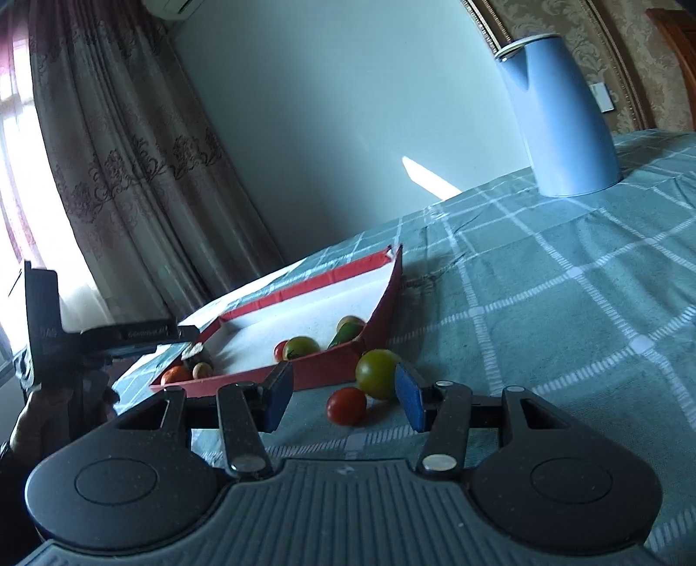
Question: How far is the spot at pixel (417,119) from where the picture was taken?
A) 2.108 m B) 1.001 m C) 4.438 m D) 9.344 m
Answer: B

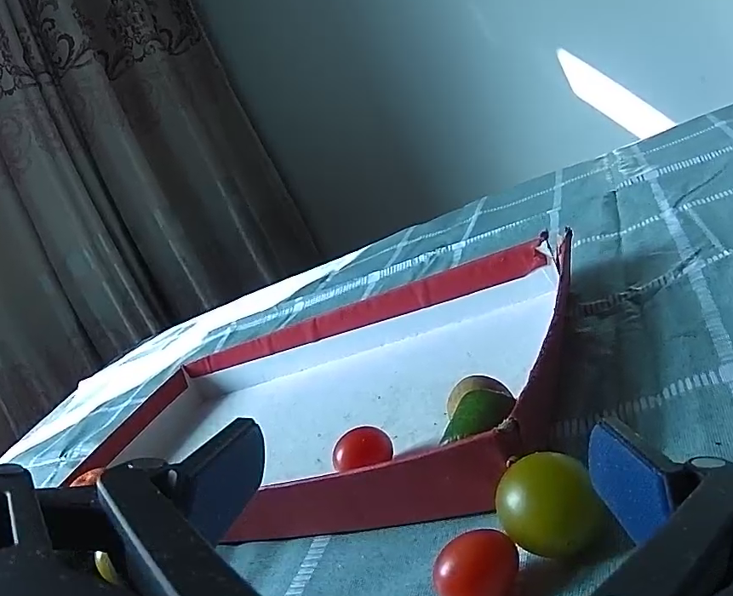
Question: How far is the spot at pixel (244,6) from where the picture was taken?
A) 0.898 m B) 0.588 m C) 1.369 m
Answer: C

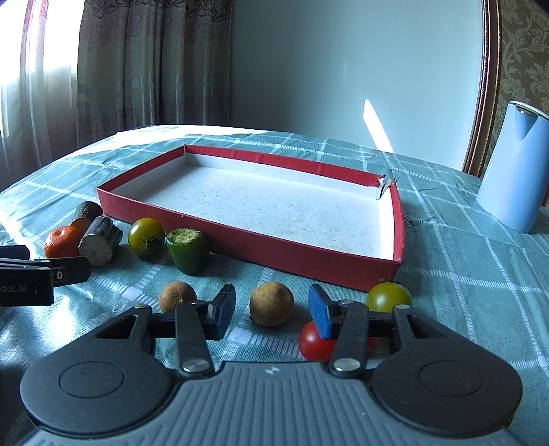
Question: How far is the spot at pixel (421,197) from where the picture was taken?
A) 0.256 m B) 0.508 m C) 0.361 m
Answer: C

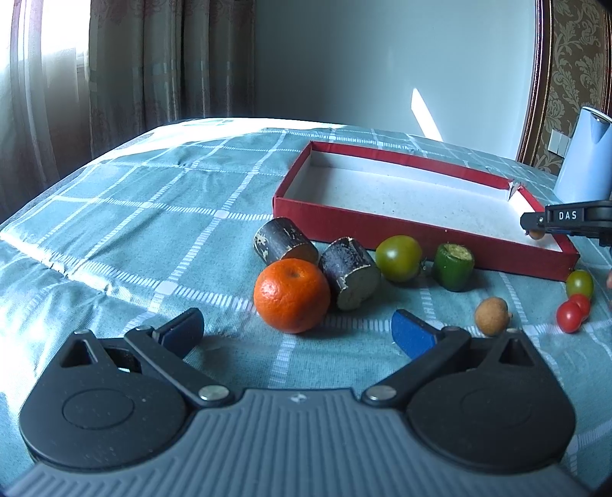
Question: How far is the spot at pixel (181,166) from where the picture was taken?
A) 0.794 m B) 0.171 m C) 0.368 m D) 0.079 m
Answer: C

